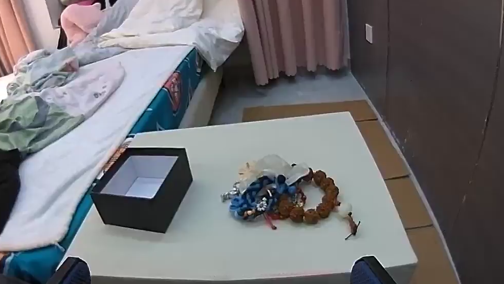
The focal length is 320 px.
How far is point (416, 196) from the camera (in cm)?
93.4
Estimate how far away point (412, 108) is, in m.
0.998
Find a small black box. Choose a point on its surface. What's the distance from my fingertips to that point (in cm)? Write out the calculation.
Where the fingertips would meet: pixel (221, 257), depth ≈ 12.9 cm
Small black box: pixel (132, 205), depth ≈ 39.1 cm
Forward = object depth - fingertip depth = 39.1 - 12.9 = 26.2 cm
Right of the fingertips ≈ -11.0 cm
Down from the fingertips ≈ 0.8 cm
Straight-line distance = √(forward² + right² + down²) = √(26.2² + (-11.0)² + 0.8²) = 28.4 cm
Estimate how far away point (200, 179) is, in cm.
49.1
